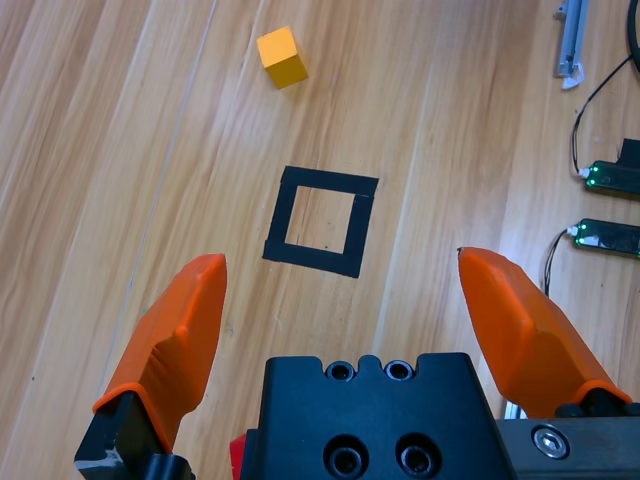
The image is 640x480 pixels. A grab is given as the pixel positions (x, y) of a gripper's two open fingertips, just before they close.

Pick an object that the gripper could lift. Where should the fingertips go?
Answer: [[261, 73], [312, 53]]

